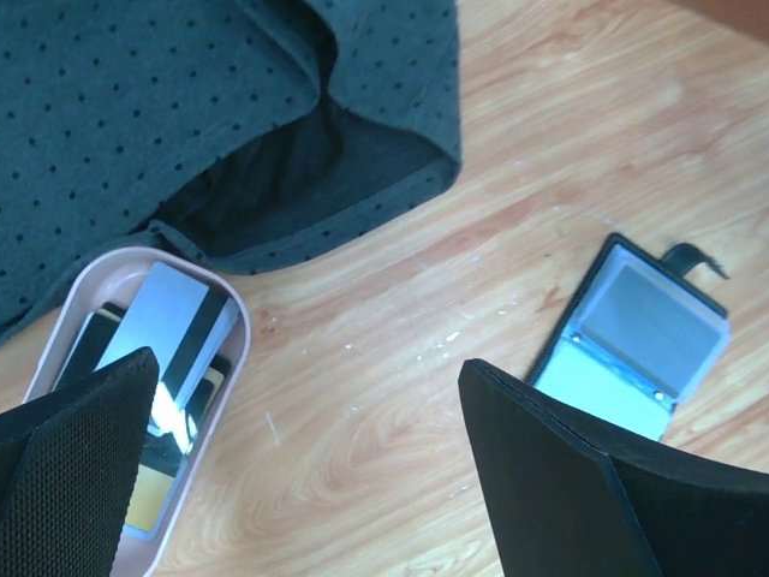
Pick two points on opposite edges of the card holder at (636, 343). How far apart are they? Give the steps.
True size ≈ 10.3 cm
Edges: (575, 293), (707, 371)
Size in pixels = √((707 - 575)² + (371 - 293)²) = 153 px
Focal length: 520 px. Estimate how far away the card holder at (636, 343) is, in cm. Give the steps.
Distance from the camera = focal length · true size / size in pixels = 520 · 10.3 / 153 = 35.0 cm
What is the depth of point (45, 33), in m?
0.308
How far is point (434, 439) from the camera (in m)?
0.341
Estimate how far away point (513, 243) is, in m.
0.352
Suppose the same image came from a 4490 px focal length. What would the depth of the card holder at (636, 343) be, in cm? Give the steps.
Distance from the camera = focal length · true size / size in pixels = 4490 · 10.3 / 153 = 302.3 cm
